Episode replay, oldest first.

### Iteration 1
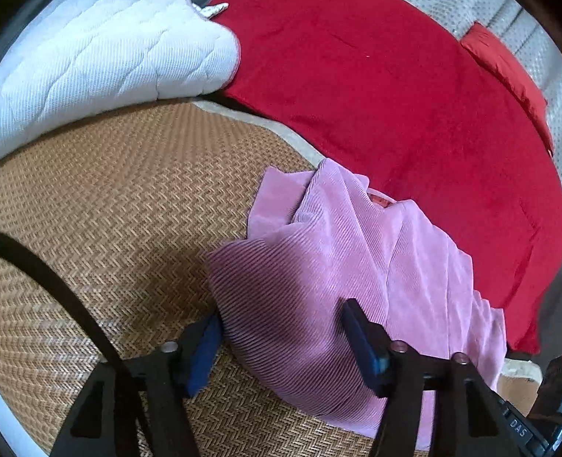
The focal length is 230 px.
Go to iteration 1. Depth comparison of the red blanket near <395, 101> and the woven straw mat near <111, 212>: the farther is the red blanket.

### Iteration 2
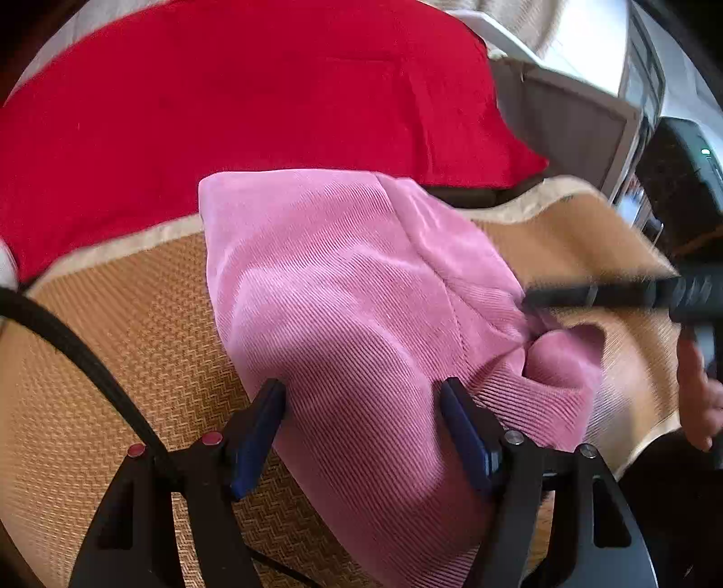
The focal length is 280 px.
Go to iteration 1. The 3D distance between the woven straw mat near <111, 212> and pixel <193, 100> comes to 28.1cm.
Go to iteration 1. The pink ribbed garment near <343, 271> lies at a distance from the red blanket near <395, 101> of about 38.9cm.
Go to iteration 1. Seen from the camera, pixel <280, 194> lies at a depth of 18.4cm.
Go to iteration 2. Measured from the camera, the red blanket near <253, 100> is 31.8cm away.
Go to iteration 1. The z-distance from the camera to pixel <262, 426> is 8.7cm.
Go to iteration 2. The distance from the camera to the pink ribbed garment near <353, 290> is 13.8cm.
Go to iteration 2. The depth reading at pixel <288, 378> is 11.5cm.
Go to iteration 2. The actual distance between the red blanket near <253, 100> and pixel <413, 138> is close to 27.4cm.
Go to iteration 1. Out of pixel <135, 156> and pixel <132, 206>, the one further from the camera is pixel <135, 156>.
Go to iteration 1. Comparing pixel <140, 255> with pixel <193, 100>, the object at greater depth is pixel <193, 100>.
